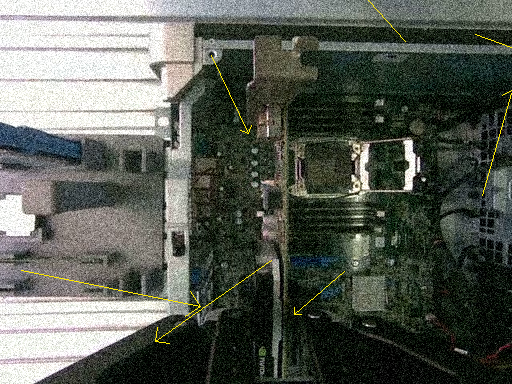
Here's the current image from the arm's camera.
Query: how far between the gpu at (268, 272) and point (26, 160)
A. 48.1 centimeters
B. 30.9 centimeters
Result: B
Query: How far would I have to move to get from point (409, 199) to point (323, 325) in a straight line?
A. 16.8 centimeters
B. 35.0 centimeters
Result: B
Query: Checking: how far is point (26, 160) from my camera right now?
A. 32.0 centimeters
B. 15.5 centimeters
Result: A
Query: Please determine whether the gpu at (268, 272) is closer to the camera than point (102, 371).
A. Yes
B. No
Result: B
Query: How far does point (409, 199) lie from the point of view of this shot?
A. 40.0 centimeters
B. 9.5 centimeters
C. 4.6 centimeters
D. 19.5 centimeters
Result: A
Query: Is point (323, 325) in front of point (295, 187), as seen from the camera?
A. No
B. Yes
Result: B
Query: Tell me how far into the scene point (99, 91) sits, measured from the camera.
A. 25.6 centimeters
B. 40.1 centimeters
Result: B
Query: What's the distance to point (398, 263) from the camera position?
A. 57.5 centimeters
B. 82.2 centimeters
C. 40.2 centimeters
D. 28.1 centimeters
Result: C
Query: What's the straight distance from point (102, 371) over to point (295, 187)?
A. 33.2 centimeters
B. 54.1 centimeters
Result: A
